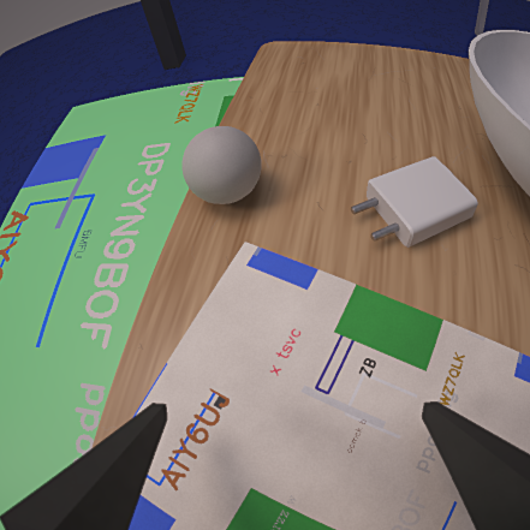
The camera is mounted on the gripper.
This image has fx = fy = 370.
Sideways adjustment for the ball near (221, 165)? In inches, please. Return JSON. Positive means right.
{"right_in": -1.3}
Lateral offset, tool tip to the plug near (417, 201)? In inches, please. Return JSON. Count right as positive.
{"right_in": 2.5}
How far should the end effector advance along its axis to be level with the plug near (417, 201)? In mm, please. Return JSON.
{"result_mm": 68}
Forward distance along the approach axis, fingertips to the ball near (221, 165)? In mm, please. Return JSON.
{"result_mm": 70}
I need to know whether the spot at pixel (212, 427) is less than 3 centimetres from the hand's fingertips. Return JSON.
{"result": false}
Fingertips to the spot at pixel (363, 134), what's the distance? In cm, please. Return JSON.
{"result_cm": 18.5}
